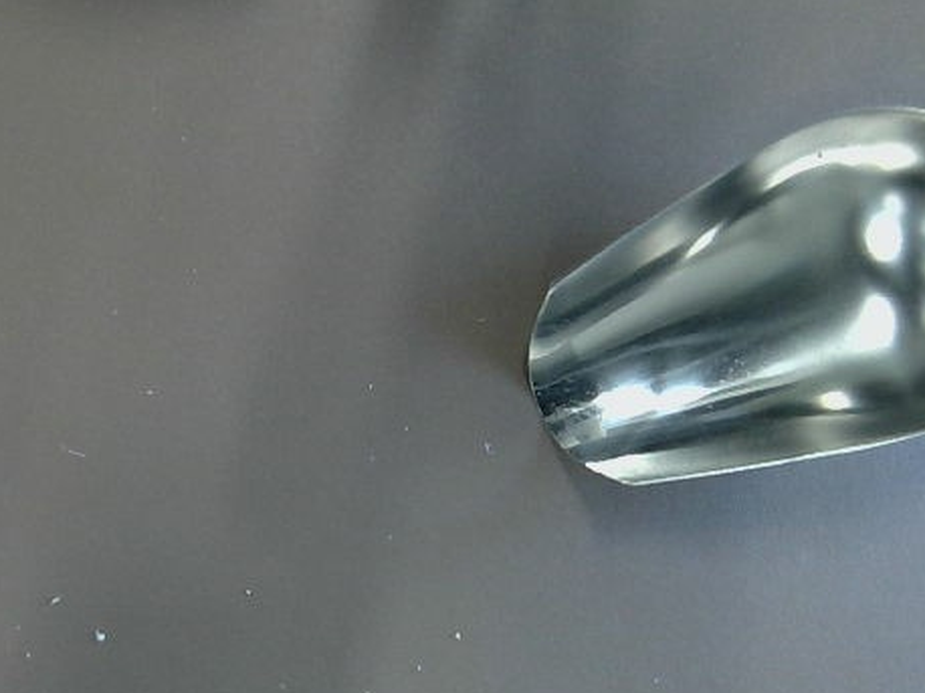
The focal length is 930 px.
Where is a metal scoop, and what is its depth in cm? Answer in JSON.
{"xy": [794, 314], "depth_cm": 28.9}
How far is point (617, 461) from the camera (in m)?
0.301
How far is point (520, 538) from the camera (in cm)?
31.0
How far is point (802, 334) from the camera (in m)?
0.289
